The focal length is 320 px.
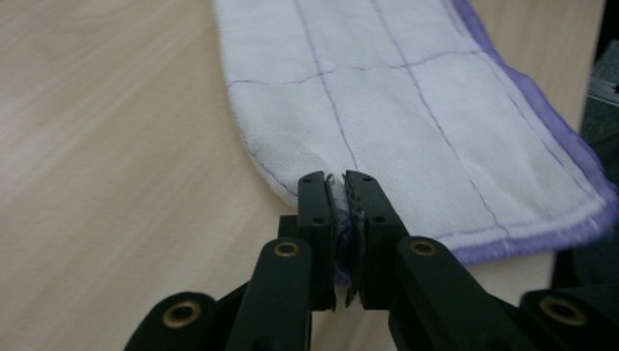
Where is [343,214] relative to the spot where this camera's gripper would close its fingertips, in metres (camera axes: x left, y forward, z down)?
(0.000, -0.023, 0.003)

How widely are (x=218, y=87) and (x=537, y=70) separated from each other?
16.7 cm

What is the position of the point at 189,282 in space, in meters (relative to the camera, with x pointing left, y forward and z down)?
(0.042, 0.109, 0.037)

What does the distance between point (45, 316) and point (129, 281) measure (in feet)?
0.09

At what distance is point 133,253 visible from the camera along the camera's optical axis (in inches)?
4.48

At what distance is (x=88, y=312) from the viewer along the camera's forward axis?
0.342 ft

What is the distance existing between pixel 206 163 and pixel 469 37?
162 mm

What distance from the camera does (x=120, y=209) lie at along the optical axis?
0.12 meters

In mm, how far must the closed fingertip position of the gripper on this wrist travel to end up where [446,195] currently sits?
43

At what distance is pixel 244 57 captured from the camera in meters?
0.16

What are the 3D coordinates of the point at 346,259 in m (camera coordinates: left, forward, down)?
(-0.010, 0.086, 0.023)

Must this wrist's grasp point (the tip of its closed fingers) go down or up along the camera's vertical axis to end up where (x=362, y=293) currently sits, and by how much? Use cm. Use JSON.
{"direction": "down", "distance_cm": 2.2}

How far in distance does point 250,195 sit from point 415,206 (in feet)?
0.20

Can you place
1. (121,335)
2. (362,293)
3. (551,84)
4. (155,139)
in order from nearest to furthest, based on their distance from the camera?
1. (362,293)
2. (121,335)
3. (155,139)
4. (551,84)

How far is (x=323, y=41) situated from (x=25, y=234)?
157mm

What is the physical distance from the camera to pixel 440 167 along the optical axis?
13.0cm

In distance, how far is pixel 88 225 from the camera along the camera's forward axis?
0.389 feet

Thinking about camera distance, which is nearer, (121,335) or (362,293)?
(362,293)

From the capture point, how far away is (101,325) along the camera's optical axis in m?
0.10

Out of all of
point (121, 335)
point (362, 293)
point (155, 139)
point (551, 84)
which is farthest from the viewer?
point (551, 84)

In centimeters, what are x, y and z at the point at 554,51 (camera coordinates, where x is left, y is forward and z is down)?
(-13.5, 17.4, -6.9)

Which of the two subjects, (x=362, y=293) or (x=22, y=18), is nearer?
(x=362, y=293)

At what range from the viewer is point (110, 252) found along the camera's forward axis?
0.11m

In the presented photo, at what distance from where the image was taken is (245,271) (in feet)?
0.37

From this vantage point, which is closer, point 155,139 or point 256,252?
point 256,252

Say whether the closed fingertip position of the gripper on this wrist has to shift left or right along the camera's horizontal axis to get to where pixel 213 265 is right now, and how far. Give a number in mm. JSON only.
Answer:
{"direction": "left", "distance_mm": 44}

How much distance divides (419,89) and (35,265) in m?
0.18
